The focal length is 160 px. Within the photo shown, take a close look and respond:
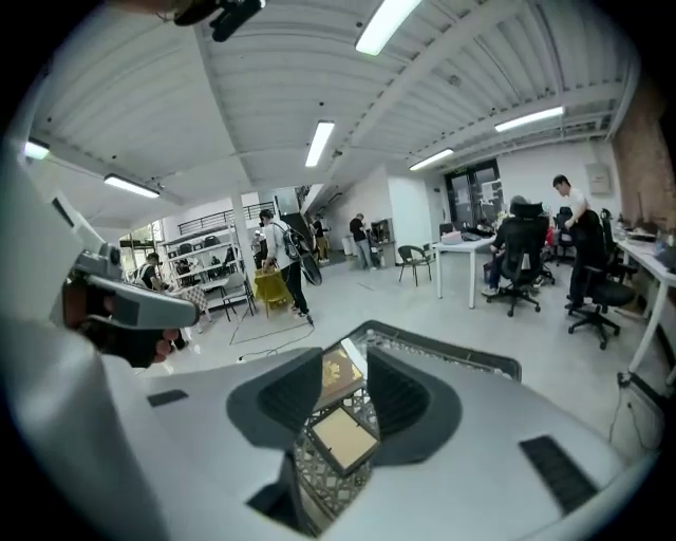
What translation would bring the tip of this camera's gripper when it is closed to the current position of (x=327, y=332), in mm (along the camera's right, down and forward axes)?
(-183, 715, 1719)

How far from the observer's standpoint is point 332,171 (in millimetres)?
3582

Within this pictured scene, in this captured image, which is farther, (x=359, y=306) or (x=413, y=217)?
(x=413, y=217)

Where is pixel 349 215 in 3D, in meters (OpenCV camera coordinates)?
(0.198, -1.990, 5.726)

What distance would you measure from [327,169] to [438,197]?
3534 mm

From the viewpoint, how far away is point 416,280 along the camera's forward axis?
2641mm

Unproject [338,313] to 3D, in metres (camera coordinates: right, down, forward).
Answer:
(-0.076, 0.652, 2.258)

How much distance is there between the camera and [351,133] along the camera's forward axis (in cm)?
233.9

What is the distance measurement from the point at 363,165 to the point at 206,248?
14.181 feet

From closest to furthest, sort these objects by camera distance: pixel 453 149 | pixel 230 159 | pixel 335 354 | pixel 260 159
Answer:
1. pixel 335 354
2. pixel 230 159
3. pixel 260 159
4. pixel 453 149

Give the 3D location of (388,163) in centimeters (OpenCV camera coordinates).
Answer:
(116.1, -275.8, 363.8)

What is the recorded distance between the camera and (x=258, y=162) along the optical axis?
2.60m

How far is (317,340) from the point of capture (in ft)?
5.54

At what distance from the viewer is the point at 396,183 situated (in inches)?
149.17

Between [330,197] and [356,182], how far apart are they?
1363 millimetres

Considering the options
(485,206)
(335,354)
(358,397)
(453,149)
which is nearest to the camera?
(358,397)

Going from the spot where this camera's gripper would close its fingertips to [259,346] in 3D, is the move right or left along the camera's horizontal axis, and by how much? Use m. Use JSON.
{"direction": "left", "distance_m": 1.016}

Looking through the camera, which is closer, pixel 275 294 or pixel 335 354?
pixel 335 354

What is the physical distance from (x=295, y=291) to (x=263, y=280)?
0.69m

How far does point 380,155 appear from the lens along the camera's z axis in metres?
3.34

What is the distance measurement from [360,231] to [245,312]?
10.856 ft

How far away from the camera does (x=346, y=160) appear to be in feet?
10.94

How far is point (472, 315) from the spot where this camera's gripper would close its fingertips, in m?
2.07

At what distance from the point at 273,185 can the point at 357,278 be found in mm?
3203

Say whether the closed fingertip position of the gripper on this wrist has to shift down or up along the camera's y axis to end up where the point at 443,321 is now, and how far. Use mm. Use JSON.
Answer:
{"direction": "down", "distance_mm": 535}

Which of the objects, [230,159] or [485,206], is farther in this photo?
[485,206]

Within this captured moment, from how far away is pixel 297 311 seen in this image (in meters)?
2.41
